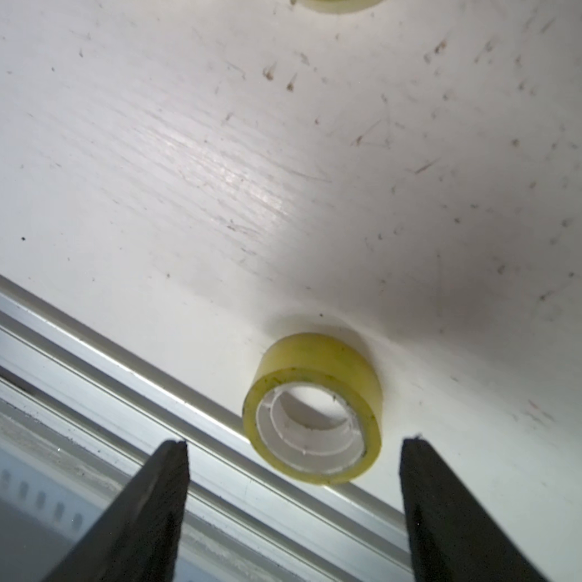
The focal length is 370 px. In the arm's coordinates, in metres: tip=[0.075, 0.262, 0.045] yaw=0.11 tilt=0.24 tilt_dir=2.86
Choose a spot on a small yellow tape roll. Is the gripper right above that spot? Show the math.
Small yellow tape roll: at (321, 448)
Where the gripper would land: (307, 395)
Gap right in the picture ≈ 0.004 m
Gap up in the picture ≈ -0.027 m
Picture right, in the arm's axes = (cos(yaw), sin(yaw)) = (cos(0.11), sin(0.11)) = (0.994, 0.110)
Picture up, in the arm's axes = (-sin(yaw), cos(yaw)) = (-0.110, 0.994)
Move = gap right × picture right + gap up × picture up = 0.004 × (0.994, 0.110) + (-0.027) × (-0.110, 0.994) = (0.007, -0.026) m
Target = tip + move = (0.075, 0.262) + (0.007, -0.026) = (0.082, 0.236) m
Distance to move = √(0.007² + (-0.026)²) = 0.027 m
Lined up (within 0.02 m)? 0.027 ≥ 0.02, so no
